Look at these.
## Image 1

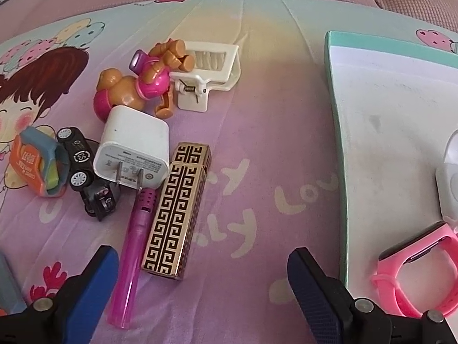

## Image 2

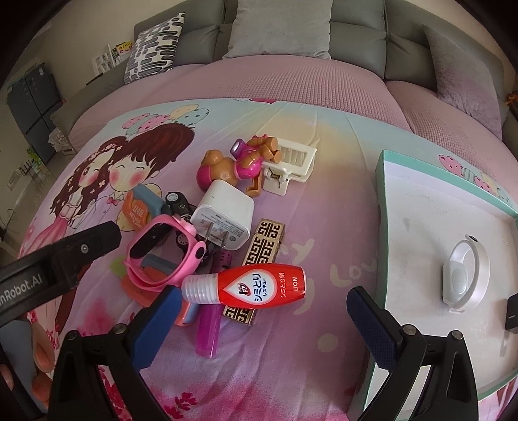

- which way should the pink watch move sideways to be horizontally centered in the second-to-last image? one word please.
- Left
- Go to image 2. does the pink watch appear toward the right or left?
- Left
